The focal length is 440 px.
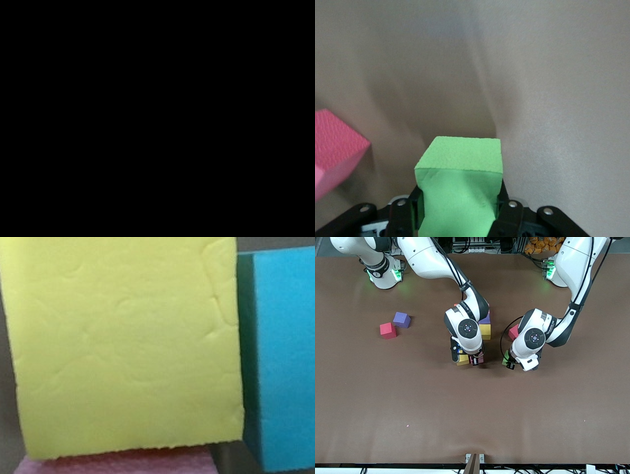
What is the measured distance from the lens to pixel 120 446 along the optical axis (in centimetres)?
11.3

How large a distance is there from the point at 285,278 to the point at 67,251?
53mm

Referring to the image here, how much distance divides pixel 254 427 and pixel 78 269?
0.063 m

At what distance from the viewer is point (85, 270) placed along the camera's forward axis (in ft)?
0.334

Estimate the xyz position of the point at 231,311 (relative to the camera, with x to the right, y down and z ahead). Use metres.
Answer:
(0.018, -0.011, 0.107)

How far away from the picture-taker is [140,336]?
0.350 ft

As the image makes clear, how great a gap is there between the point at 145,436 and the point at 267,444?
33 mm

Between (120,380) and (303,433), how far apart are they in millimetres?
50

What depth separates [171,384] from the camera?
0.110 meters

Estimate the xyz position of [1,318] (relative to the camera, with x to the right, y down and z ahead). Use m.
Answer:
(-0.060, -0.014, 0.167)

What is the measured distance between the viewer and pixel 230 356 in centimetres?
11.0

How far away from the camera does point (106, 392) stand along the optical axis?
109 millimetres

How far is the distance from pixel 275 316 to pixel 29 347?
6.1 centimetres

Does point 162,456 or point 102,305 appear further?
point 162,456

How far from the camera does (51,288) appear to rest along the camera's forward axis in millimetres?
102

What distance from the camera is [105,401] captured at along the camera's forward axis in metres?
0.109

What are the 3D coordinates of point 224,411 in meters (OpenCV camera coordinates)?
(0.017, 0.014, 0.113)

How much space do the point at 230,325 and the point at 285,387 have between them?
2.2 centimetres

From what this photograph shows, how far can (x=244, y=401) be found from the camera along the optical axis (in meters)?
0.124
